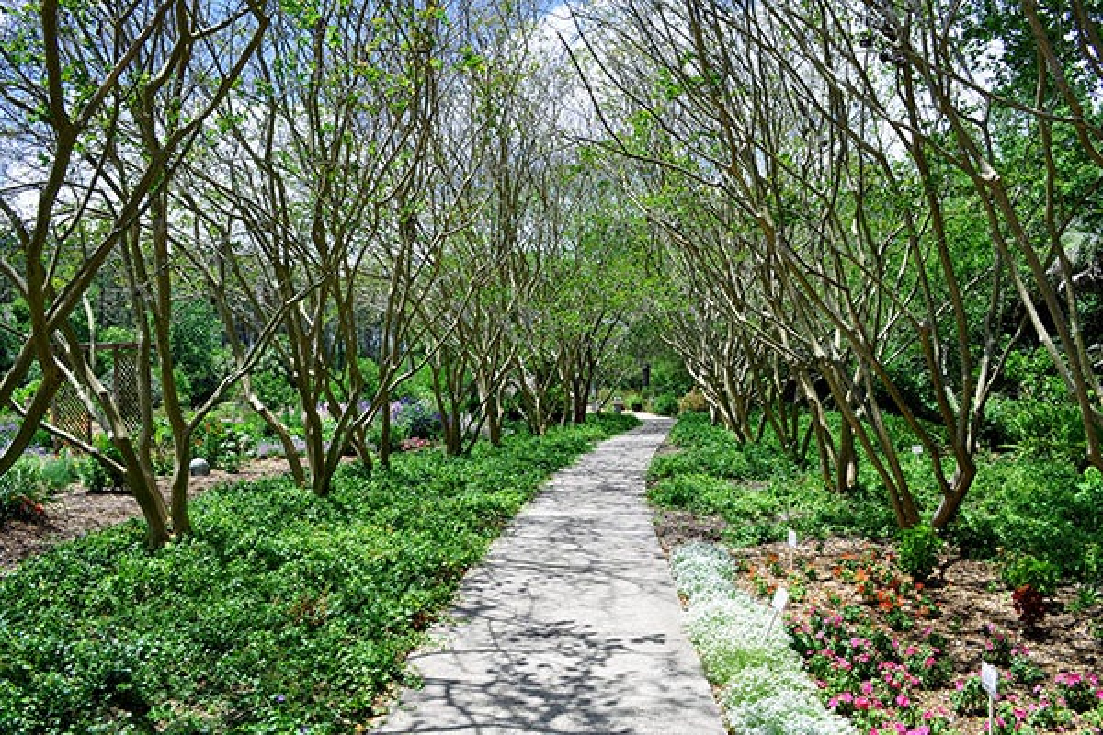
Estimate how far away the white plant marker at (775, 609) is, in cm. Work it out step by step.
Edge pixels: (782, 585), (767, 638)
Real size across the view ≈ 29.9 cm
Size in pixels = √((782 - 767)² + (638 - 585)²) = 55 px
Focal length ≈ 850 px
Depth = focal length · real size / size in pixels = 850 · 29.9 / 55 = 462.1 cm
